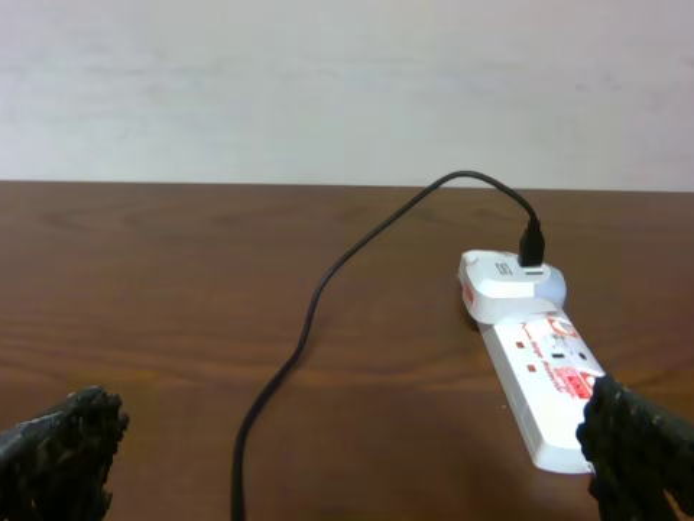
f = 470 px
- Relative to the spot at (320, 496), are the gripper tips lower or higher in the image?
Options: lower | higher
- higher
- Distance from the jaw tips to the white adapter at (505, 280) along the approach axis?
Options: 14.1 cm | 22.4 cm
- 22.4 cm
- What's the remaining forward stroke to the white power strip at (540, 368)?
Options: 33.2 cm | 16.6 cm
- 16.6 cm
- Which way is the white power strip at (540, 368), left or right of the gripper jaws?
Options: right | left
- right
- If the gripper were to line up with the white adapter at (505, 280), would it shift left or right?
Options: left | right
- right
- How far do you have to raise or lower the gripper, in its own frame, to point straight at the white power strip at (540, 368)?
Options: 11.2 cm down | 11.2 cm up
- 11.2 cm down
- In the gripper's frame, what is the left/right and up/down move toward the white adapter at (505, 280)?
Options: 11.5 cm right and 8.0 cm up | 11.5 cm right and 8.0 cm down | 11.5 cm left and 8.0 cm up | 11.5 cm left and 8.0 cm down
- 11.5 cm right and 8.0 cm down
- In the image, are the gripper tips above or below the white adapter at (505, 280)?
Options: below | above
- below
